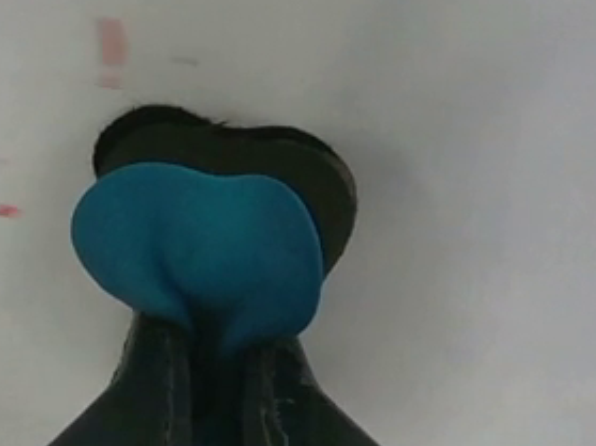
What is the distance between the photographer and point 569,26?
0.381ft

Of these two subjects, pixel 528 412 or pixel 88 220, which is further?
pixel 528 412

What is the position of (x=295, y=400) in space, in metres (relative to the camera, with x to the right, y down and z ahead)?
(0.000, 0.020, 0.103)

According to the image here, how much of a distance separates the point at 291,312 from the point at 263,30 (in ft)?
0.12

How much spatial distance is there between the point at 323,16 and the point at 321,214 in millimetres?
26

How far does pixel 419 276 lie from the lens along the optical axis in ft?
0.48

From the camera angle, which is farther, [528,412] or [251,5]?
[528,412]

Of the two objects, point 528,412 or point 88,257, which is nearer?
point 88,257

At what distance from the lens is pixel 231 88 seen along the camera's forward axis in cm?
13.1

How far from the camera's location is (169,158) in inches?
4.80

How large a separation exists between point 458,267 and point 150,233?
1.96 inches

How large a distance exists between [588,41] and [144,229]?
0.199 feet

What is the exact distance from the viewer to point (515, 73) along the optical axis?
122mm

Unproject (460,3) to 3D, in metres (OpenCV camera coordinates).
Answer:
(0.020, -0.027, 0.117)

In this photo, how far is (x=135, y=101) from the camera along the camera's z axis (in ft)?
0.45

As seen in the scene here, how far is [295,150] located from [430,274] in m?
0.03

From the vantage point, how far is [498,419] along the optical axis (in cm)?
16.3

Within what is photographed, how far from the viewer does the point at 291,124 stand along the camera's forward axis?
0.13m

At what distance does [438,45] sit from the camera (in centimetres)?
12.1

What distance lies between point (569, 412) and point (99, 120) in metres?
0.09

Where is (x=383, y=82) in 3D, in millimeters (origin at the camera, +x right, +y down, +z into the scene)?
(11, -19, 126)
